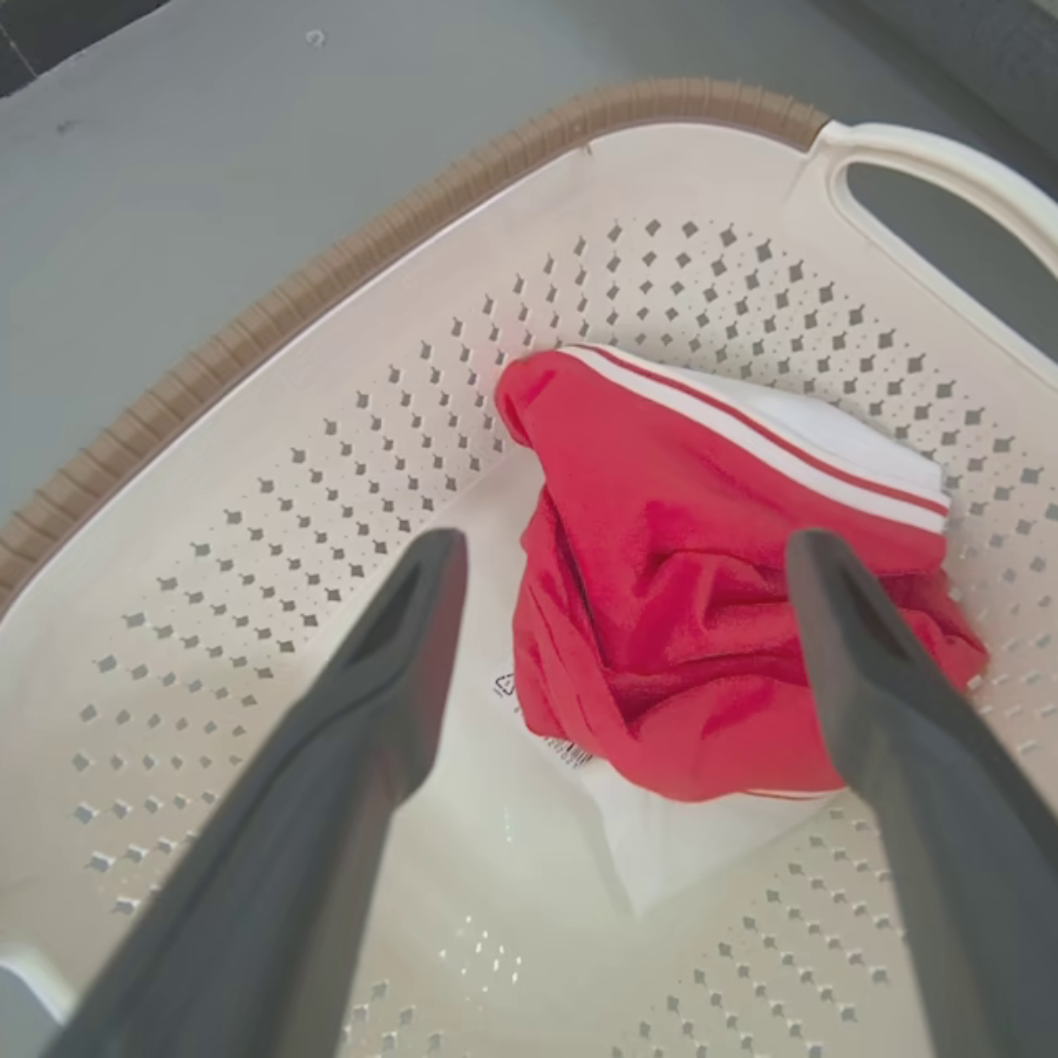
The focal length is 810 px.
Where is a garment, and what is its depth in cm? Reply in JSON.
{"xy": [680, 594], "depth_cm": 23.4}
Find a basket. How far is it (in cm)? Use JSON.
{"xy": [282, 314], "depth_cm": 18.9}
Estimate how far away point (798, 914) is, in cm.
25.2
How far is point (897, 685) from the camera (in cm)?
7.4
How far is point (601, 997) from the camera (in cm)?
26.5
